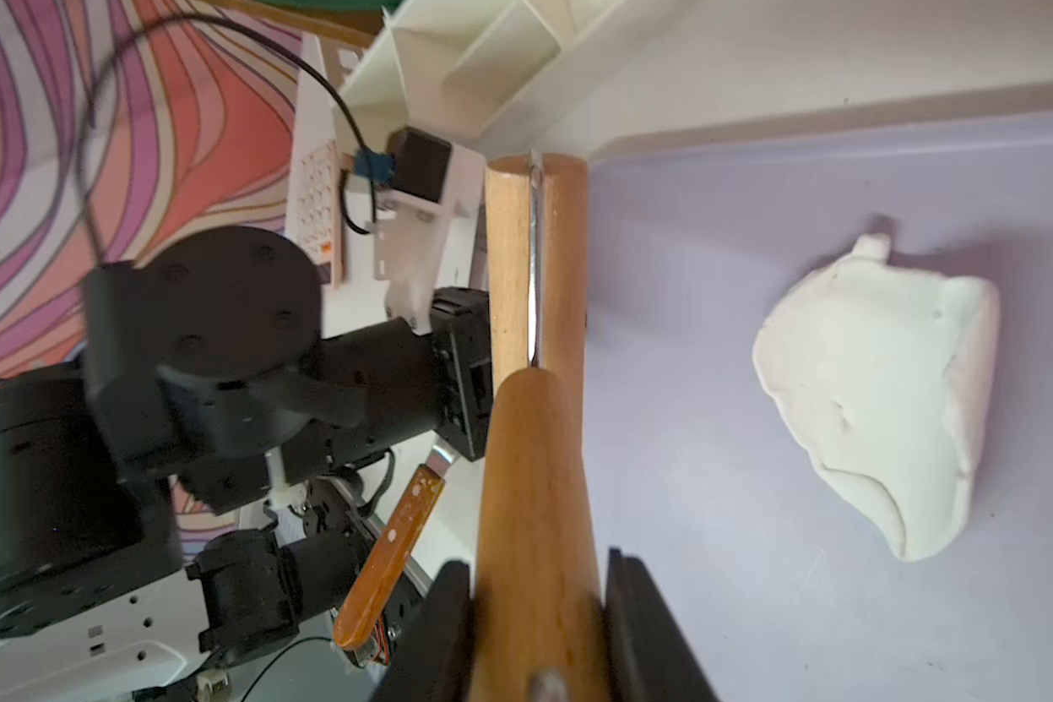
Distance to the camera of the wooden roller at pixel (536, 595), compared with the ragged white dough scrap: closer.
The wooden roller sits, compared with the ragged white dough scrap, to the left in the photo.
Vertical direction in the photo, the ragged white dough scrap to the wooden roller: down.
